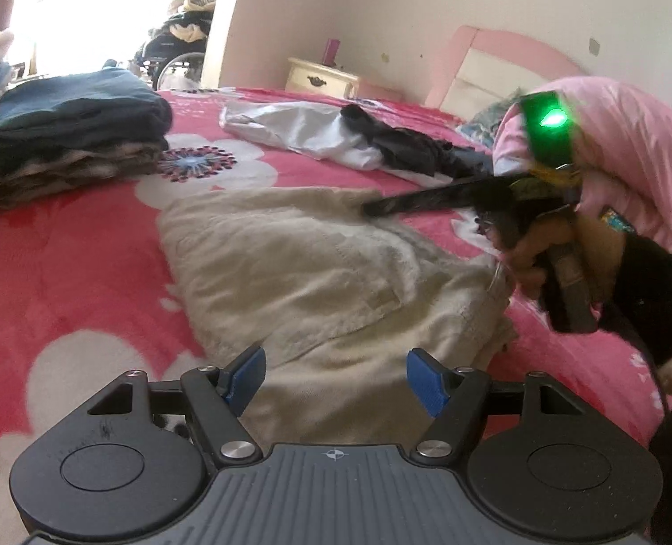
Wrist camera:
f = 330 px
Query: The spot at column 502, row 242 nearer to the lens than the nightstand located at column 322, row 80? (yes/no)
Result: Yes
Query: How far off is the red flowered blanket located at column 69, row 272 from whoever took this picture? Measure in inches.
Result: 8.2
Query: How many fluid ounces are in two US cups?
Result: 16 fluid ounces
Query: In terms of distance from the camera, by what margin does the spot at column 306, row 60 exceed the spot at column 474, row 42? Measure in inches.
Result: 18.9
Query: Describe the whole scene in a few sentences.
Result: A crumpled beige garment lies on a bed covered with a red and pink flowered blanket, with a stack of folded dark clothes to the left and white and black fabric behind it. On the right, a hand holds a black device with a glowing green light. A pale nightstand and a wheelchair-like wheel can be seen in the background.
Query: distance from the nightstand located at column 322, row 80 to the red flowered blanket located at column 69, row 272? Measure in inches.
Result: 63.5
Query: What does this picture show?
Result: It shows clothes on a flowered bed, with a gripper in the foreground and a hand holding a black device on the right.
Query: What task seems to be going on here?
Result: Someone seems to be folding or sorting clothes on a bed using hand-held grippers.
